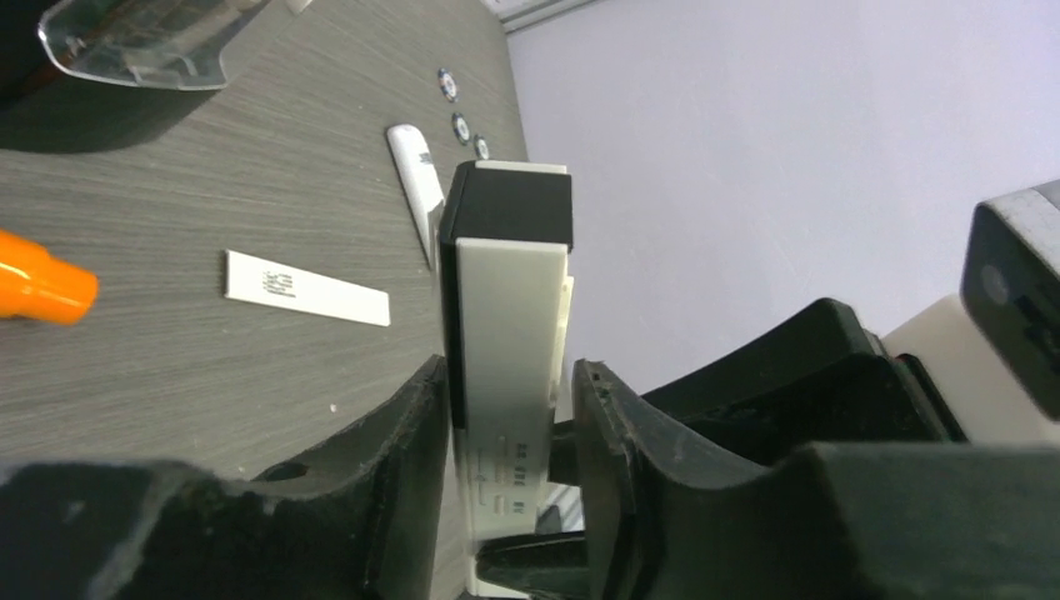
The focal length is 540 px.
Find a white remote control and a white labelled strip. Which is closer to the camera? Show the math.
White remote control: pixel (406, 140), depth: about 50.1 cm
White labelled strip: pixel (270, 284), depth: about 33.9 cm
Depths: 33.9 < 50.1
Closer to the camera: white labelled strip
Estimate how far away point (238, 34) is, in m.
0.232
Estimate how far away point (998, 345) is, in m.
0.139
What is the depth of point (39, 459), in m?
0.218
